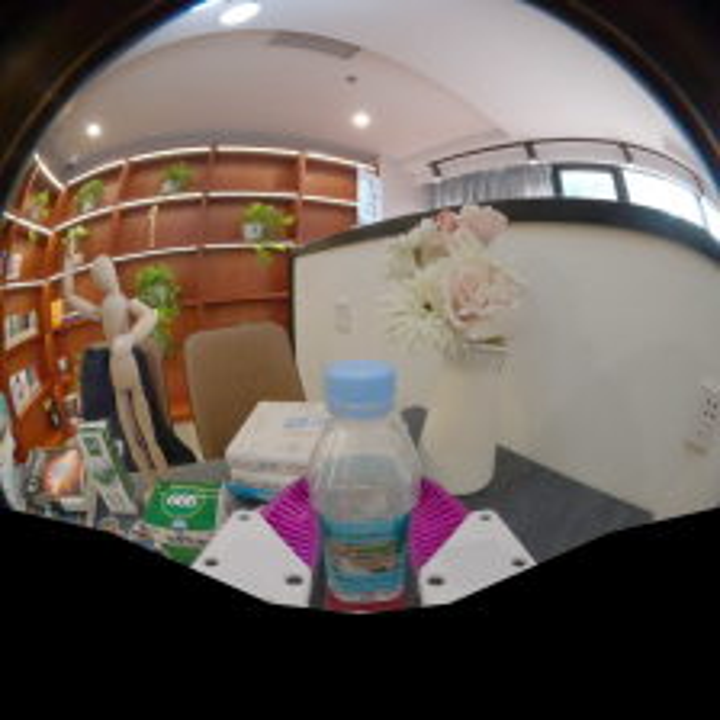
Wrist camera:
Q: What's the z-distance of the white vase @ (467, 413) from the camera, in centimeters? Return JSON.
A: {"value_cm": 31.6}
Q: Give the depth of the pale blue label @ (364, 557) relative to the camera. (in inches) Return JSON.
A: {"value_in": 4.0}
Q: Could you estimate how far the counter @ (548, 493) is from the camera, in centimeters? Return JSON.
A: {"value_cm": 30.7}
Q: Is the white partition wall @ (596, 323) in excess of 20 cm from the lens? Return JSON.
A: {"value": true}
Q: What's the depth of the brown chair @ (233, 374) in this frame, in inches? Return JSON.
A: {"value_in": 33.6}
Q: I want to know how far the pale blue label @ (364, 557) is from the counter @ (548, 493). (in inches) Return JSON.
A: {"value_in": 14.2}
